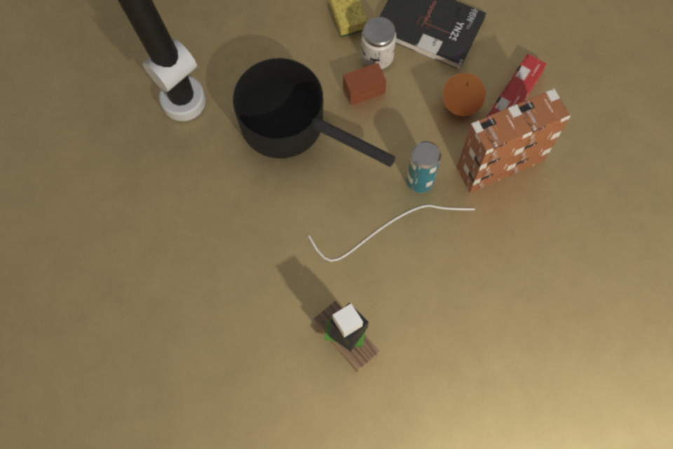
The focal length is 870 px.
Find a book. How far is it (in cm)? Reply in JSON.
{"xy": [435, 27], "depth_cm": 175.9}
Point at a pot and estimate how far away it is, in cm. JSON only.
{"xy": [288, 111], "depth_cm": 171.9}
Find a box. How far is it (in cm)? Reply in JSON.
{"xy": [511, 139], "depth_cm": 148.1}
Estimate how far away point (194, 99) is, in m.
1.69
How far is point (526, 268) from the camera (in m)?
1.62
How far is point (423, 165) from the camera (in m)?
1.54
